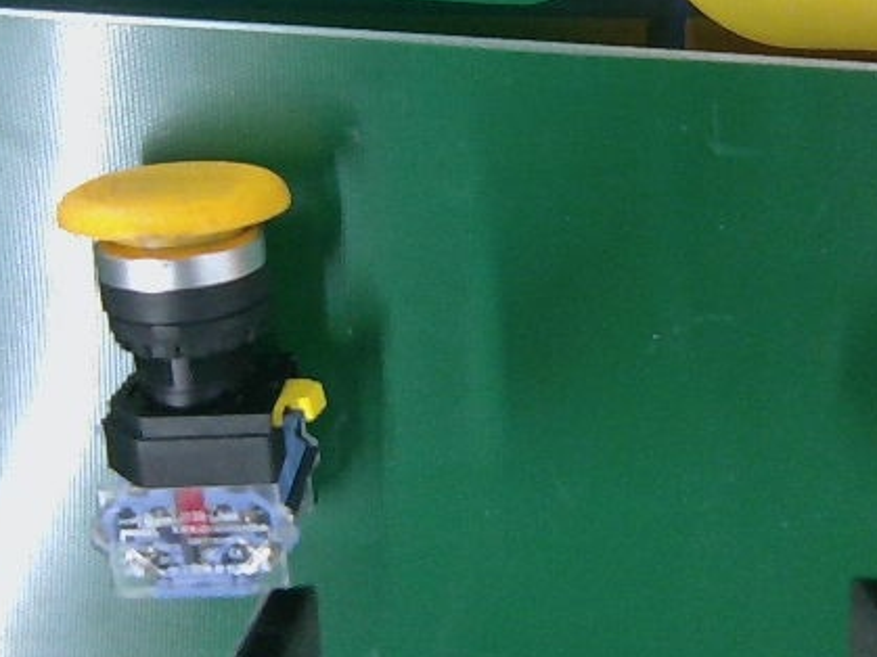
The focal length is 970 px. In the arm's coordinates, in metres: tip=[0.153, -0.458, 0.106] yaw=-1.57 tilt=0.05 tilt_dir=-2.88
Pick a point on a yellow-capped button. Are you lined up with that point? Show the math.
Yellow-capped button: at (170, 201)
Where the gripper would land: (561, 509)
Offset right in the image ~ -0.065 m
Offset up in the image ~ 0.069 m
Image right, in the arm's axes = (cos(yaw), sin(yaw)) = (cos(-1.57), sin(-1.57)) = (0.001, -1.000)
Image up, in the arm's axes = (-sin(yaw), cos(yaw)) = (1.000, 0.001)
Move = offset right * image right + offset up * image up = -0.065 * (0.001, -1.000) + 0.069 * (1.000, 0.001) = (0.069, 0.065) m
New position = tip + move = (0.153, -0.458) + (0.069, 0.065) = (0.222, -0.393) m
Length of the move = sqrt(0.069**2 + 0.065**2) = 0.095 m
Lined up (within 0.02 m)? 0.095 >= 0.02, so no
